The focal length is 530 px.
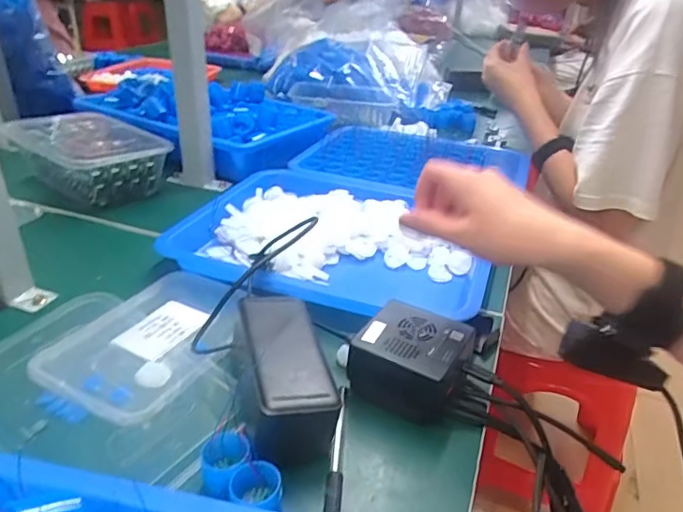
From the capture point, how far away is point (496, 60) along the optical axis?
0.82 metres

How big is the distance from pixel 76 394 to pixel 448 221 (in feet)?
0.98

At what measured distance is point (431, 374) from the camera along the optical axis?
366 mm

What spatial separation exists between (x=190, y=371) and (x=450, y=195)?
9.55 inches

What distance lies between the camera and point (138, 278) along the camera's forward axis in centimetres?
59.5

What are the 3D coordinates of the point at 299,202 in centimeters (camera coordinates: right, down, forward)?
(-5.2, -6.8, 66.9)

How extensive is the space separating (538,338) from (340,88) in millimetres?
626

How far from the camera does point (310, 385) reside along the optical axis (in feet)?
1.13

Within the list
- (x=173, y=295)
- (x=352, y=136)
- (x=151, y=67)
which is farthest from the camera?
(x=151, y=67)

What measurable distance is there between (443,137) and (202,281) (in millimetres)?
527

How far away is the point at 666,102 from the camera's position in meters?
0.64

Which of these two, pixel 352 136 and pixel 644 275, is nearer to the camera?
pixel 644 275

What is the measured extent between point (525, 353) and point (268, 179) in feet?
1.93

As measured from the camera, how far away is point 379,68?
108.4 centimetres

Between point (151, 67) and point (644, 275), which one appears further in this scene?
point (151, 67)

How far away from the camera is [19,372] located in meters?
0.41

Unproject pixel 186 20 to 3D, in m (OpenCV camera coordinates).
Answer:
(-0.184, -0.281, 0.641)

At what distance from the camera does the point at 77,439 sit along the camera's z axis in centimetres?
36.9

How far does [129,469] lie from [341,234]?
12.96 inches

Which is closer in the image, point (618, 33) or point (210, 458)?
point (210, 458)

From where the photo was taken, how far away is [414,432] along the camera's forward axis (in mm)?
384

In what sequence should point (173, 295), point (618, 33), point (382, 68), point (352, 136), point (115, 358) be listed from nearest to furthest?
1. point (115, 358)
2. point (173, 295)
3. point (618, 33)
4. point (352, 136)
5. point (382, 68)

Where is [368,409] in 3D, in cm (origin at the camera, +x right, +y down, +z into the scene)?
(2.1, 11.6, 39.9)
